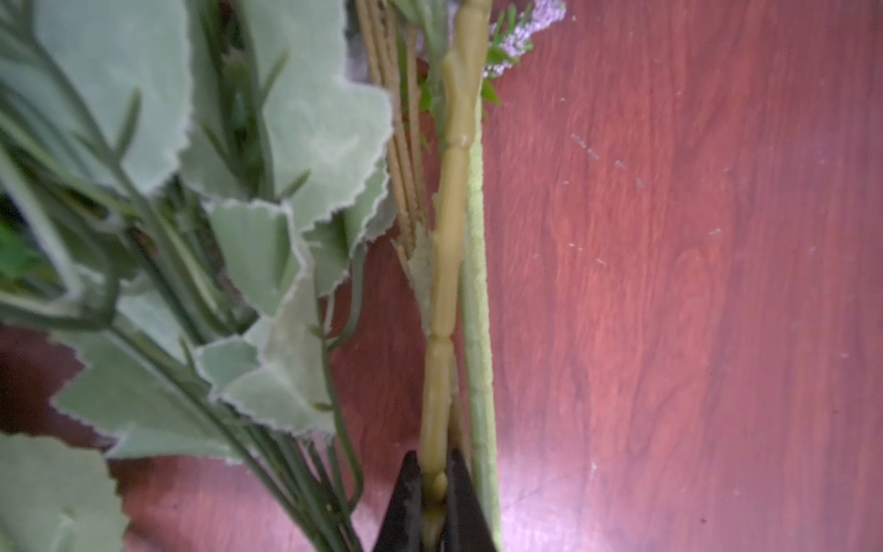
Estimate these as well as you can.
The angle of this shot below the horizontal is 82°.
